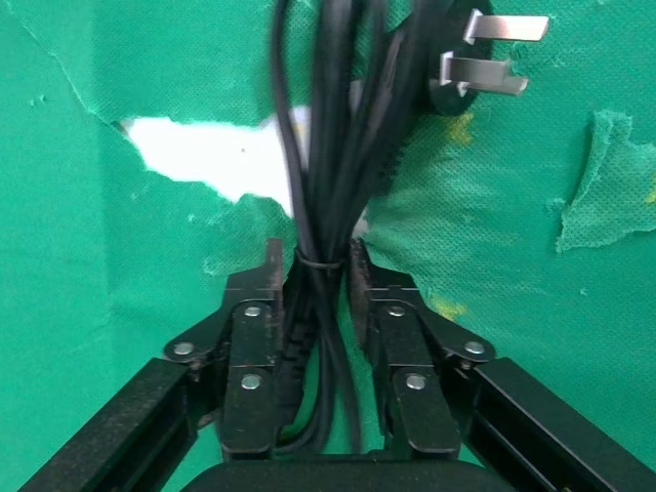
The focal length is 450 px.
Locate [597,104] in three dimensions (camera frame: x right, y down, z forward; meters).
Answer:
(0.093, -0.049, 0.163)

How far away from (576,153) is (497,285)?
5.5cm

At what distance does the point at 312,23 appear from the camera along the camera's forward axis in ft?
0.537

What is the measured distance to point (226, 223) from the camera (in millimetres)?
189

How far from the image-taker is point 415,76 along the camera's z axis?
0.464ft

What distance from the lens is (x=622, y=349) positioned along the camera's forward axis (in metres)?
0.178

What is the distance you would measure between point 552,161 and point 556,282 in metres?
0.046

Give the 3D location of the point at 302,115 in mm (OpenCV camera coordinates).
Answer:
(-10, -50, 171)

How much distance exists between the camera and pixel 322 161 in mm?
155

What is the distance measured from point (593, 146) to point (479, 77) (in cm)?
5.6

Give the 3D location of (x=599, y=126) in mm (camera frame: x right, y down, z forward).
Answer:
(94, -41, 163)

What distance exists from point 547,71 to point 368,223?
0.082 metres

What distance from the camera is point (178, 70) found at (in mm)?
180

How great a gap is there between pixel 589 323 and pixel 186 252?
0.166 meters

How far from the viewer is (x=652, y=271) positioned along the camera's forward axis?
171mm

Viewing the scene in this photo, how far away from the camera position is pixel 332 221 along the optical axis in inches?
6.18

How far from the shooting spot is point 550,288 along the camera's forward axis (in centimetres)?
17.8

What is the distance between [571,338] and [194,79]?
0.182m
